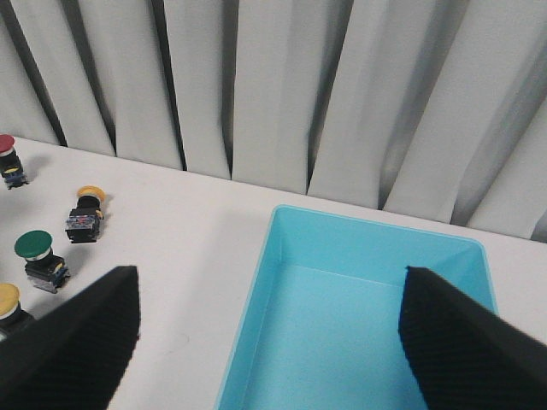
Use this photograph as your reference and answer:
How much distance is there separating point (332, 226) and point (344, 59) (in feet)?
0.643

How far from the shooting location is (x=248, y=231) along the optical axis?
0.614m

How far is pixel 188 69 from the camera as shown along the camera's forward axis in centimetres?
54.1

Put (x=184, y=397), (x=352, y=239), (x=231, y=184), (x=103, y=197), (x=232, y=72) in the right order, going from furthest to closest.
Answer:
(x=231, y=184)
(x=103, y=197)
(x=232, y=72)
(x=352, y=239)
(x=184, y=397)

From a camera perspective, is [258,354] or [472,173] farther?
[472,173]

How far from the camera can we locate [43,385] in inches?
2.74

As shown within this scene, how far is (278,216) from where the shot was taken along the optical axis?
50.8 centimetres

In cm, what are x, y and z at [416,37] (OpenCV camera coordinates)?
(16.1, -17.5, 47.0)

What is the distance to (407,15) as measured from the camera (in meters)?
0.449

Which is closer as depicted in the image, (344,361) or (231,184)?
(344,361)

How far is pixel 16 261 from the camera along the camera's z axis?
21.69 inches

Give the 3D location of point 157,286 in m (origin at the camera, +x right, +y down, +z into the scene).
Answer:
(-0.144, 0.117, 0.538)

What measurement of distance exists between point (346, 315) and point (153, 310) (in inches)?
9.25

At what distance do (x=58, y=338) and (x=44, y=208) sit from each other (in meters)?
0.621

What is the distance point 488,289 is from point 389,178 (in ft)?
0.811

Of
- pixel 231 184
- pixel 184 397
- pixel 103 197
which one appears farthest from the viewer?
pixel 231 184

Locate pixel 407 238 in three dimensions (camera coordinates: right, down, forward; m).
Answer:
(0.160, 0.051, 0.496)

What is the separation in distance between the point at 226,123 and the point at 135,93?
13.4cm

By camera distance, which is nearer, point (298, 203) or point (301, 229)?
point (301, 229)

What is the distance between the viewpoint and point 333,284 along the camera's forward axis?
546mm

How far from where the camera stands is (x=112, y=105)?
0.655 metres

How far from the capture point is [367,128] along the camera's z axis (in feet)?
1.821

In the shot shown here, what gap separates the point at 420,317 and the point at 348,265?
447 mm
